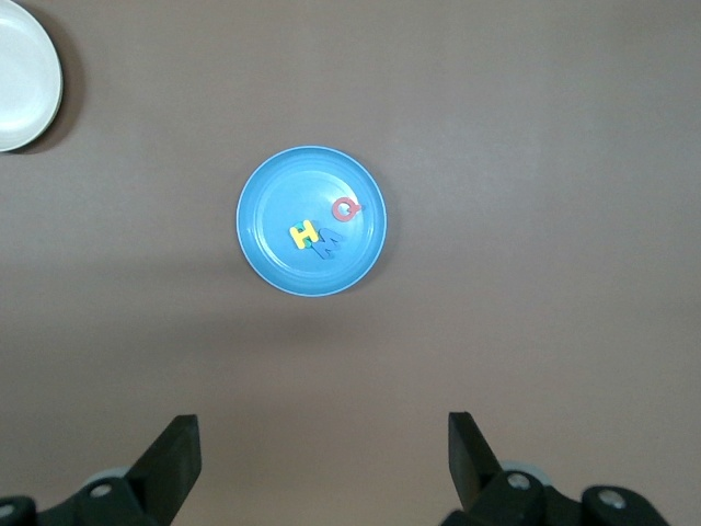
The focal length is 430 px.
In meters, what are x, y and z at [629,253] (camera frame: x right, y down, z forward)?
(0.374, -0.015, 0.569)

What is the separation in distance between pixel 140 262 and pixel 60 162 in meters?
0.17

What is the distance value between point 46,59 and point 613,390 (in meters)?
0.90

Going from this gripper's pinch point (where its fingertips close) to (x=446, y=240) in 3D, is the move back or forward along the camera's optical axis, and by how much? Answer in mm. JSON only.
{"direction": "forward", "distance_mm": 413}

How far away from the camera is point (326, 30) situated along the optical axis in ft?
1.80

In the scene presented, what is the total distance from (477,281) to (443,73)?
0.913 ft

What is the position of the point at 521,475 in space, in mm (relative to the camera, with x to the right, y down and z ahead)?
(42, 53, 105)

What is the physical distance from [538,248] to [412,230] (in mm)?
172

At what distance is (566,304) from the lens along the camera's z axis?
1.907 feet

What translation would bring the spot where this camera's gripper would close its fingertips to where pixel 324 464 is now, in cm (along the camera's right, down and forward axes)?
(-3.1, 23.6, 46.2)

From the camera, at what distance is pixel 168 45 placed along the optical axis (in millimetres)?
560

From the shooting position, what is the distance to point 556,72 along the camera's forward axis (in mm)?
544

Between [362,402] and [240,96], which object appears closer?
[240,96]

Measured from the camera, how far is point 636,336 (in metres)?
0.58

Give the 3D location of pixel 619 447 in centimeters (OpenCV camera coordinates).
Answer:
(38.3, 26.3, 60.4)

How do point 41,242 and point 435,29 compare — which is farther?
point 41,242

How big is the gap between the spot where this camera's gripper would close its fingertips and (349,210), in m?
0.43

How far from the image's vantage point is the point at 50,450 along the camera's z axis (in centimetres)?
64.1

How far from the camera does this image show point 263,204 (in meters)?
0.57

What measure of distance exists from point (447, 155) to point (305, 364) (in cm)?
35.1

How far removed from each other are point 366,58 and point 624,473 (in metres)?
0.69

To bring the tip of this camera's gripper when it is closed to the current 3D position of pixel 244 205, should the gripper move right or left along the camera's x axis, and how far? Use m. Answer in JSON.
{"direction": "left", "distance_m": 0.132}

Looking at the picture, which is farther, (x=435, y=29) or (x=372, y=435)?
(x=372, y=435)

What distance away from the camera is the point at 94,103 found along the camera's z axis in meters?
0.57

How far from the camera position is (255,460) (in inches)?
24.79
